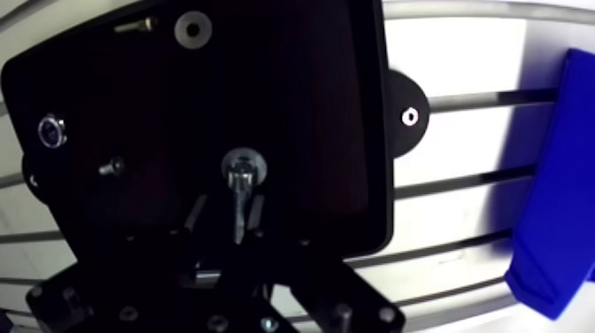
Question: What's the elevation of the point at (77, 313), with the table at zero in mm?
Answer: Roughly 91 mm

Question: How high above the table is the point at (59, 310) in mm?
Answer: Roughly 95 mm

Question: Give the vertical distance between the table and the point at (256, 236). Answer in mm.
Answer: Roughly 48 mm

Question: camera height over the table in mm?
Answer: Roughly 154 mm

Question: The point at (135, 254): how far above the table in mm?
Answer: Roughly 64 mm

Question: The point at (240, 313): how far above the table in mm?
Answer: Roughly 96 mm

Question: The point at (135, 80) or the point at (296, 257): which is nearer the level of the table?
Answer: The point at (135, 80)

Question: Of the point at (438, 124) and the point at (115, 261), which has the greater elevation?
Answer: The point at (115, 261)

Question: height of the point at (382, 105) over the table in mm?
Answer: Roughly 15 mm

